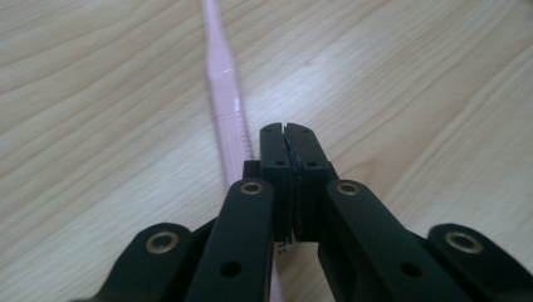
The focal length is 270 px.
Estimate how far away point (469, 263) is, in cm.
5.3
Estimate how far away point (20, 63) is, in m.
0.117
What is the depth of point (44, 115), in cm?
11.2
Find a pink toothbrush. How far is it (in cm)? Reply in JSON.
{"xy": [234, 140], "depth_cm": 11.8}
